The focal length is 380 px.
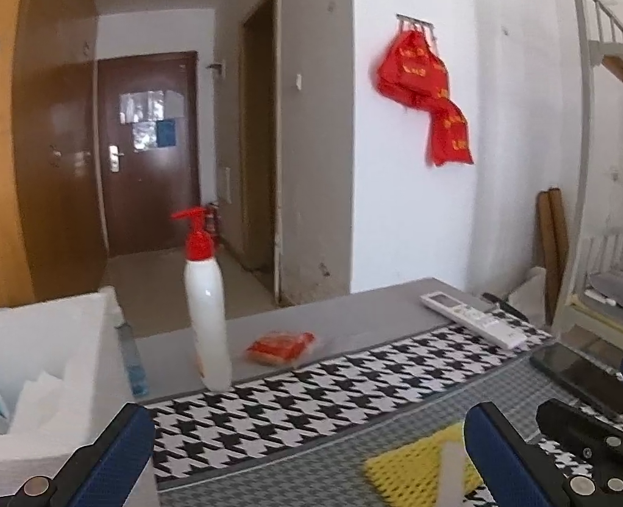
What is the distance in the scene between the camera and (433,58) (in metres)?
1.34

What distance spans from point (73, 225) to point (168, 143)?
1.75m

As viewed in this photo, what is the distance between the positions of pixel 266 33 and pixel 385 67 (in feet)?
5.31

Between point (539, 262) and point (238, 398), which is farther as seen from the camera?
point (539, 262)

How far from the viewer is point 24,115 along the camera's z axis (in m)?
1.06

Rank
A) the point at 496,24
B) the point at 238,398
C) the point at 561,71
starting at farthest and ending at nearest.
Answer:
1. the point at 561,71
2. the point at 496,24
3. the point at 238,398

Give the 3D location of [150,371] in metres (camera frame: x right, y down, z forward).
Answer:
(-0.200, 0.143, 0.420)

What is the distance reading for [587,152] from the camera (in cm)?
108.2

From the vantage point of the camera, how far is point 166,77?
3.25 metres

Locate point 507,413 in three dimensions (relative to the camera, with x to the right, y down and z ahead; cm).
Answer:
(21.3, 16.6, 33.8)

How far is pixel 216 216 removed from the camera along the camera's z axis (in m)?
3.68

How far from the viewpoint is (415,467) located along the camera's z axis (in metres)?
0.27

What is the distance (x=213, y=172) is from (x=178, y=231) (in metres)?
0.70

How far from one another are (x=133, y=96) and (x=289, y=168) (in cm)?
226.6

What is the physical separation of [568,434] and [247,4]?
3.03 metres

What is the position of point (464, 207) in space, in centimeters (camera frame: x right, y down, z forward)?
(74.8, -23.8, 173.9)

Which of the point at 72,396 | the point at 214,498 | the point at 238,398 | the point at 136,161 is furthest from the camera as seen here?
the point at 136,161

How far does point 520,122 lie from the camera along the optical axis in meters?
1.79

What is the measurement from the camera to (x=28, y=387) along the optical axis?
0.698ft

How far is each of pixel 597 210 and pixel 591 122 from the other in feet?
3.38

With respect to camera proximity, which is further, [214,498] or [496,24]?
[496,24]

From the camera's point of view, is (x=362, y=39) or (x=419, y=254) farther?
(x=419, y=254)

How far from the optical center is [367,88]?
1362 millimetres
